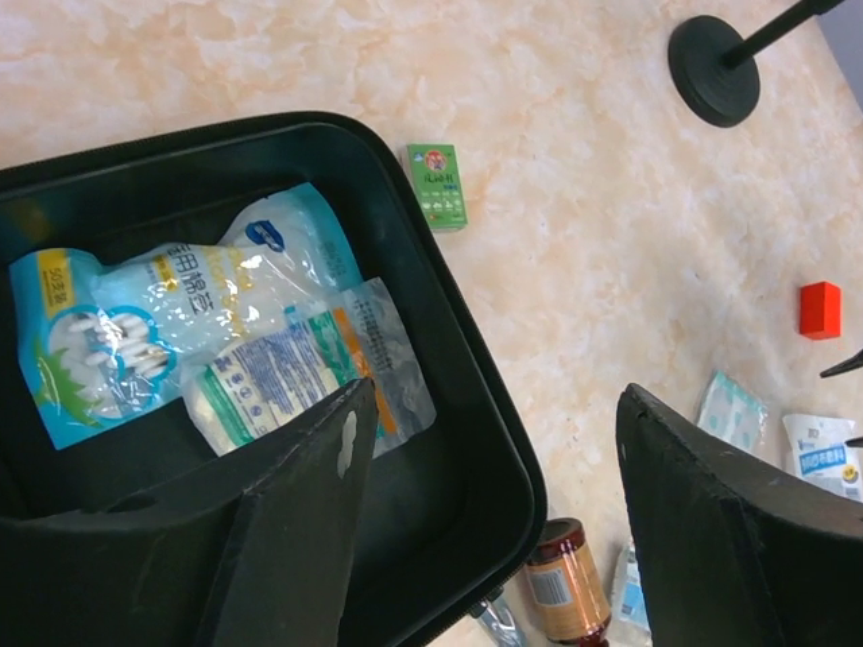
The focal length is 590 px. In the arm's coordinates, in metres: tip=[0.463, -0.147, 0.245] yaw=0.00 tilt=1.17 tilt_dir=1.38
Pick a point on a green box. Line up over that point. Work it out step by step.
Green box: pixel (436, 178)
Going straight down, the gripper lands at: (332, 443)
Offset right in the picture: about 0.051 m
Offset up in the picture: about 0.174 m
Picture right, in the arm's axes = (cos(yaw), sin(yaw)) = (cos(0.00), sin(0.00)) = (1.000, 0.000)
Picture up, in the arm's axes = (-sin(yaw), cos(yaw)) = (0.000, 1.000)
Move = offset right * picture right + offset up * picture up = 0.051 * (1.000, 0.000) + 0.174 * (0.000, 1.000) = (0.051, 0.174) m
Target = tip + move = (0.463, -0.147) + (0.051, 0.174) = (0.514, 0.027) m
Length of the move = sqrt(0.051^2 + 0.174^2) = 0.181 m
Lined up to begin with (within 0.02 m)? 0.181 >= 0.02, so no
